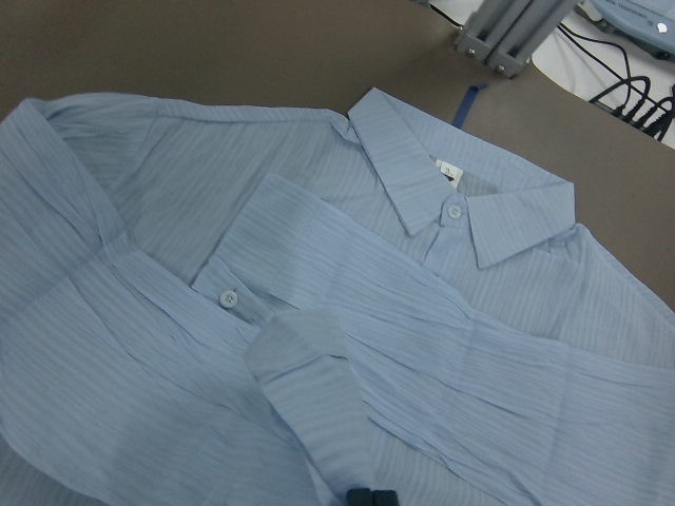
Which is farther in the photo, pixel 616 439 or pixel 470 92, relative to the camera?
pixel 470 92

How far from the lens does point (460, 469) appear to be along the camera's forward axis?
0.346m

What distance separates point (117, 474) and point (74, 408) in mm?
47

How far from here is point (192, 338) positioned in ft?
1.078

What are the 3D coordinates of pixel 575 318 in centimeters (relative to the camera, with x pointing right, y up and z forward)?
(19.7, -5.2, 40.8)

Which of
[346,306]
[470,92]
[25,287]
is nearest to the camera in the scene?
[25,287]

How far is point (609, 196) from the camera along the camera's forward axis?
0.460 m

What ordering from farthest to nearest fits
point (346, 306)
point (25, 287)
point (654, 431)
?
point (654, 431), point (346, 306), point (25, 287)

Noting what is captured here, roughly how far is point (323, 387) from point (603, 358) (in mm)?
303

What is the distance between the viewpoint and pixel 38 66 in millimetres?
374

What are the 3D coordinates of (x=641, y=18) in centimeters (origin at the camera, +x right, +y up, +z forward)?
(41.6, 32.6, 66.8)

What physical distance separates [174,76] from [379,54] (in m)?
0.183

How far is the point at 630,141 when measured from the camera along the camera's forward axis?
488mm

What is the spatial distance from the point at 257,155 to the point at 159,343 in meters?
0.163

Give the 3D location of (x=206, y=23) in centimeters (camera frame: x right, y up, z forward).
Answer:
(-11.3, 19.9, 42.0)

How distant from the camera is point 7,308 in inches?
11.88

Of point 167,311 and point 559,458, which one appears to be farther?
point 559,458

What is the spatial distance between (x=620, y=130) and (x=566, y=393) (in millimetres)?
277

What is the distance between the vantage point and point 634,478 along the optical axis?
1.224ft

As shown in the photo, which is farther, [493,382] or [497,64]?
[497,64]

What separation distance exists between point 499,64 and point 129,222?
0.357 m

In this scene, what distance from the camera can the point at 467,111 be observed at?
17.86 inches

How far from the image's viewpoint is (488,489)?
345mm
